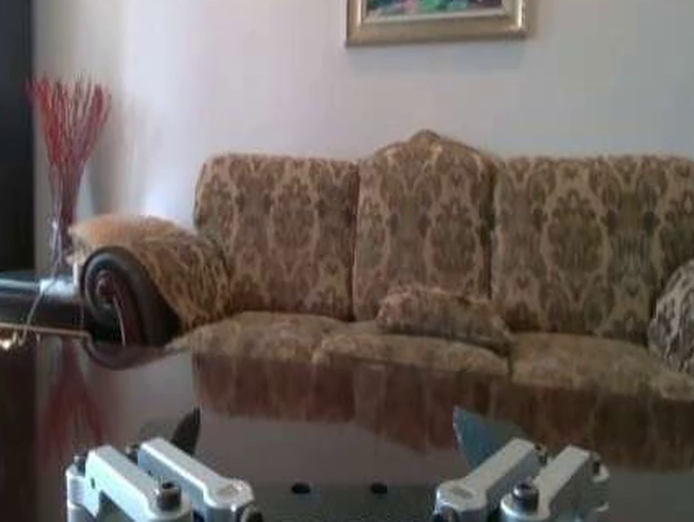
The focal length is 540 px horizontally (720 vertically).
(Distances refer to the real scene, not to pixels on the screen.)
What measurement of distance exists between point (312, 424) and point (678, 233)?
1647 millimetres

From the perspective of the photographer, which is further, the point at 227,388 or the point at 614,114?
the point at 614,114

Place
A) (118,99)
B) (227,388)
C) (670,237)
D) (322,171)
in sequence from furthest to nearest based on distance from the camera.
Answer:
(118,99), (322,171), (670,237), (227,388)

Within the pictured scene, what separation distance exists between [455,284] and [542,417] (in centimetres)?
111.5

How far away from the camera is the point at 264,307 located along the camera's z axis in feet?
7.305

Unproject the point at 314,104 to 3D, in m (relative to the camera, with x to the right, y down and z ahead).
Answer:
(-0.164, -0.568, 2.553)

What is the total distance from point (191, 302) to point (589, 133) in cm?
173.0

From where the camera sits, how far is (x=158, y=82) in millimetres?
2695

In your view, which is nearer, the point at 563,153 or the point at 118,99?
the point at 563,153

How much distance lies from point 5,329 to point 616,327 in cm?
228.9

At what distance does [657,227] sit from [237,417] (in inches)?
67.14

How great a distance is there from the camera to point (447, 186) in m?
2.166

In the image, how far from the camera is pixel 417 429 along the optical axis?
92.1 cm

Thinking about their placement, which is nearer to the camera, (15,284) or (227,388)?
(227,388)

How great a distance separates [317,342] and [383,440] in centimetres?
91.9

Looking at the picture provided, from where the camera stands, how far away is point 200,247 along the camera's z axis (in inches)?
86.52

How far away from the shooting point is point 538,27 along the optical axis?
235.7 cm

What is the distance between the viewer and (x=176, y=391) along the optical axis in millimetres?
1032

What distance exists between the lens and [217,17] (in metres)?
2.619

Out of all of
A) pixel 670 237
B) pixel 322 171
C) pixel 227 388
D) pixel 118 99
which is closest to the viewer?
pixel 227 388

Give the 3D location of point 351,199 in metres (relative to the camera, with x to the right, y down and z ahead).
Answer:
(0.014, -0.196, 2.255)

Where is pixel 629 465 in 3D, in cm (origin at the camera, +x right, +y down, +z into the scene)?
(41.0, 22.4, 82.0)

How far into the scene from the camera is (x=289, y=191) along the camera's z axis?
2.278 metres
